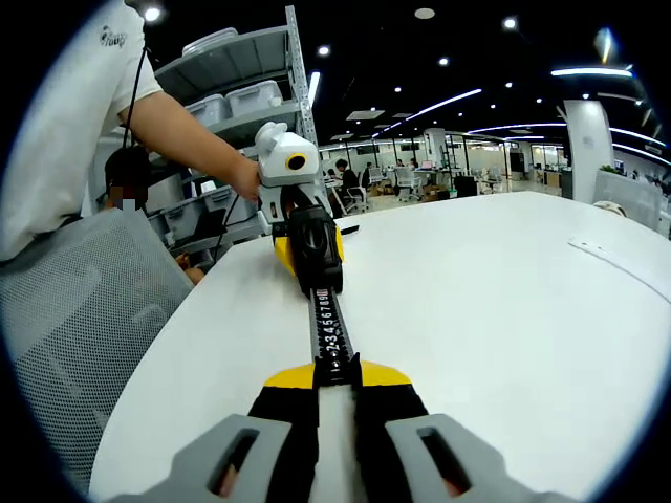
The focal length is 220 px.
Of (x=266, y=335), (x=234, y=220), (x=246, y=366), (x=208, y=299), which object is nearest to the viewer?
(x=246, y=366)

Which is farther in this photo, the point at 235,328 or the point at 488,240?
the point at 488,240

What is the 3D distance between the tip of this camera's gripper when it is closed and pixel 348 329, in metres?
0.040

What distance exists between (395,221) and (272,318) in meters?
0.344

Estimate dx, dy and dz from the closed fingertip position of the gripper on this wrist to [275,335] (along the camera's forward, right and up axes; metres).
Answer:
(0.045, -0.057, -0.002)

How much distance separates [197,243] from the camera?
94.5 cm

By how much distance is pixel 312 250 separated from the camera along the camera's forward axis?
21.0cm

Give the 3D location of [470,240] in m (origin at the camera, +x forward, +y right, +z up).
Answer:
(0.285, 0.194, 0.028)

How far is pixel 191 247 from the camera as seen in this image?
37.08 inches

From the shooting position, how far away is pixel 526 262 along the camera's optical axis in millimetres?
193

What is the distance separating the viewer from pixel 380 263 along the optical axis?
0.886 feet

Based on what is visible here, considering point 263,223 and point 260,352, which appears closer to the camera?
point 260,352

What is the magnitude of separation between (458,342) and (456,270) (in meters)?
0.109

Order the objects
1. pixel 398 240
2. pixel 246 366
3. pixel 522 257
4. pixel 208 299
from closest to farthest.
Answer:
pixel 246 366 → pixel 522 257 → pixel 208 299 → pixel 398 240

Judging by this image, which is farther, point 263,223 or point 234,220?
point 234,220

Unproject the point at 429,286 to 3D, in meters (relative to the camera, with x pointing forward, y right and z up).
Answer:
(0.200, 0.087, -0.026)

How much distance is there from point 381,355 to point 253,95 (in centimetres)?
129.6

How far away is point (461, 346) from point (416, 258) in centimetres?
15.6

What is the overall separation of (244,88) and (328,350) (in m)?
1.320

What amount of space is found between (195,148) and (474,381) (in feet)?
1.373

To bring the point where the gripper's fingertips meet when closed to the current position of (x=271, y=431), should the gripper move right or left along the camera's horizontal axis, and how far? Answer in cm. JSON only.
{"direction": "left", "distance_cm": 2.4}

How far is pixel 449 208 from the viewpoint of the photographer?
50.6cm

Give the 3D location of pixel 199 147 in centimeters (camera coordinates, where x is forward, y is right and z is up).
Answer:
(26.2, -21.6, 17.4)

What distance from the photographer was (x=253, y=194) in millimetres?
297

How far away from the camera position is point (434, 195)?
3.937 m

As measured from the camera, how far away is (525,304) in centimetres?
13.5

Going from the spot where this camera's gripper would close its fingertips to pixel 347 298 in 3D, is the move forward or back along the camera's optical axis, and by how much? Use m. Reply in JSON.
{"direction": "forward", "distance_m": 0.084}
